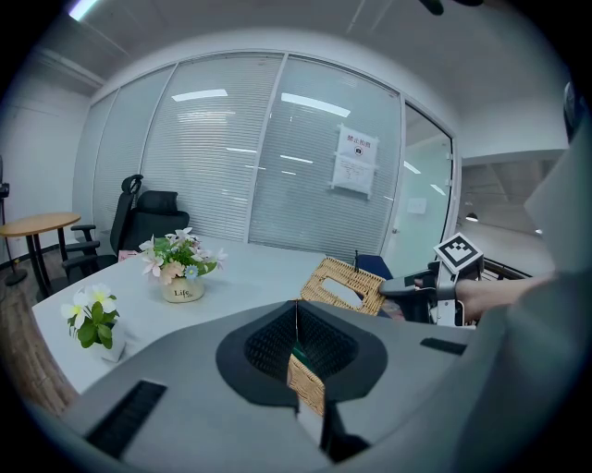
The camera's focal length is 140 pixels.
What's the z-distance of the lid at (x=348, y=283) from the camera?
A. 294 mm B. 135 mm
A. 294 mm
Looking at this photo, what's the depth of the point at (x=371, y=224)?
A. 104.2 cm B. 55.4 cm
A. 104.2 cm
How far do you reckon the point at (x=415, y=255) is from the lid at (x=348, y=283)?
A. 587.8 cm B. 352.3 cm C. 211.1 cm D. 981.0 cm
C. 211.1 cm
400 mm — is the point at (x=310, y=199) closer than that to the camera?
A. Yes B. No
B. No
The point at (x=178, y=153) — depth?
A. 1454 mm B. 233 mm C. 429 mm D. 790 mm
D. 790 mm
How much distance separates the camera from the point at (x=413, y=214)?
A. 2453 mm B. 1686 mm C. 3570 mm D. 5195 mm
B. 1686 mm
